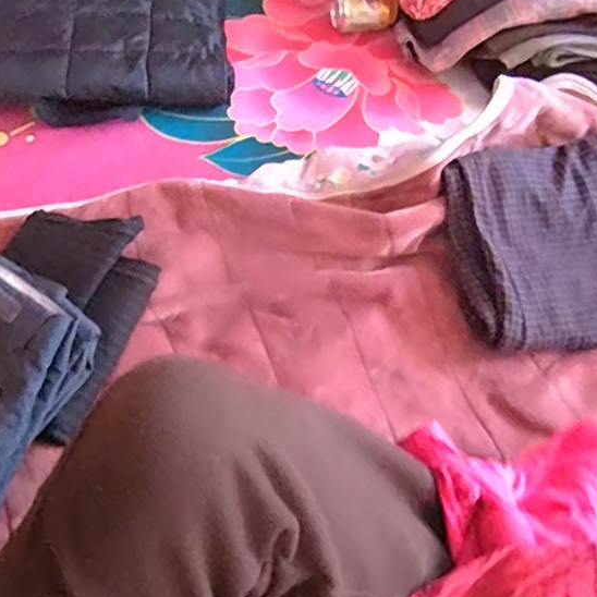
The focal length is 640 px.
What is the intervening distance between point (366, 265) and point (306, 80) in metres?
0.364

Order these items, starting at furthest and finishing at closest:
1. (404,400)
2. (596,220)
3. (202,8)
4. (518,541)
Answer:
(202,8), (596,220), (404,400), (518,541)

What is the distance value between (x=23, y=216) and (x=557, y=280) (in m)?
0.634

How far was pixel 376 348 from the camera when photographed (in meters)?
0.719

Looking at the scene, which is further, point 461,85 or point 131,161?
point 461,85

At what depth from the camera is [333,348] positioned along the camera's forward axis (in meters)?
0.709

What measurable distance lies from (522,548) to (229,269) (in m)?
0.400

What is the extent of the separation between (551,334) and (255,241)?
13.53 inches

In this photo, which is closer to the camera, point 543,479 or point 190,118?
point 543,479

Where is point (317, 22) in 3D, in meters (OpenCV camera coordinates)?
(0.031, -0.452, 1.015)

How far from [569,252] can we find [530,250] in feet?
0.168

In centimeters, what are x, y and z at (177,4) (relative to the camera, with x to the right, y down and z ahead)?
(-17.9, -43.5, 90.0)

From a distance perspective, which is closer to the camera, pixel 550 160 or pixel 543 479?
pixel 543 479

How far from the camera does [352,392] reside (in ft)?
2.289

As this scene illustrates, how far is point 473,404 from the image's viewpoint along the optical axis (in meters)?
0.719

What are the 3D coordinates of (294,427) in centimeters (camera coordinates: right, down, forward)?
(-0.4, 8.3, 43.0)

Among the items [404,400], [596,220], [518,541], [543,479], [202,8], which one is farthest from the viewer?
[202,8]

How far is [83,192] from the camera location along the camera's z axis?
0.829 metres

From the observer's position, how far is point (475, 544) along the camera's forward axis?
1.691 ft

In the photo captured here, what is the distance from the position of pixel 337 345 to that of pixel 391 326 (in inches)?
2.68

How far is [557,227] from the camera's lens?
2.571ft

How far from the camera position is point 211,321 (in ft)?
2.355

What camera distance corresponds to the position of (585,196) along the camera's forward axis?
2.644ft
